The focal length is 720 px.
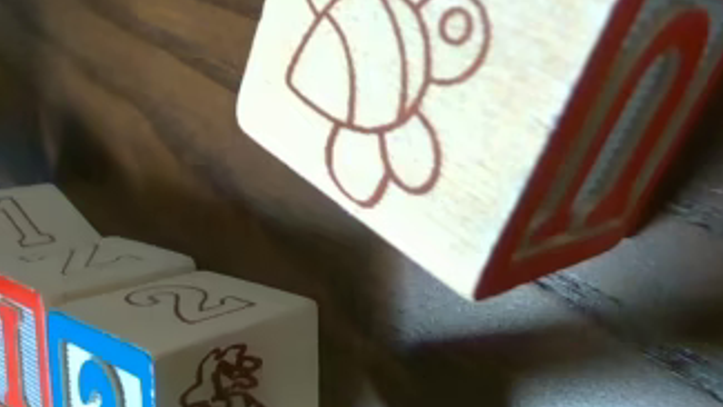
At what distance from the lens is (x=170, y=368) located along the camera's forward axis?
0.279 feet

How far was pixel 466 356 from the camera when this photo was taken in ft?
0.297

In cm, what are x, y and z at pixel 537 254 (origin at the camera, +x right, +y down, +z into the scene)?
(1.4, 0.4, 5.9)

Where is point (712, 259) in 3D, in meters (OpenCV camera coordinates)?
(0.032, 0.005, 0.071)

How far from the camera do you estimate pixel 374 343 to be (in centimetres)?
10.0

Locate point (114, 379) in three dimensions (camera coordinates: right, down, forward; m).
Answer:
(-0.032, 0.023, 0.090)

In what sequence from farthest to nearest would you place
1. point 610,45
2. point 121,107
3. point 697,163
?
point 121,107
point 697,163
point 610,45

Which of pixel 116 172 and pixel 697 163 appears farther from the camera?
pixel 116 172

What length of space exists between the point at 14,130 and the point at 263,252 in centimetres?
9.1

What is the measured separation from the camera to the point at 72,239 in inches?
5.30

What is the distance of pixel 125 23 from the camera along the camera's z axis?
0.130 m

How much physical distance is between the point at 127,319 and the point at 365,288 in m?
0.033

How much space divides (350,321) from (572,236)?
46 millimetres

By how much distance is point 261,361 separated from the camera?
9.7 cm

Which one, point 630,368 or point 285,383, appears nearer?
point 630,368

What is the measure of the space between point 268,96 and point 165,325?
4.3 cm

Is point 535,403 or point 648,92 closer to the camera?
point 648,92

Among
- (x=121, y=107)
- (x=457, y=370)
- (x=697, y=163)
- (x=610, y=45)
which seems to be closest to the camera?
(x=610, y=45)

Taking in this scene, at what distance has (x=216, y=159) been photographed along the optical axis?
0.117 meters

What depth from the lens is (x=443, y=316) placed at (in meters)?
0.092

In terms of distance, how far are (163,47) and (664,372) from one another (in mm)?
91

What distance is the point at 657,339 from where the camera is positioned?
0.076 m

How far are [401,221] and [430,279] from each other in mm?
37
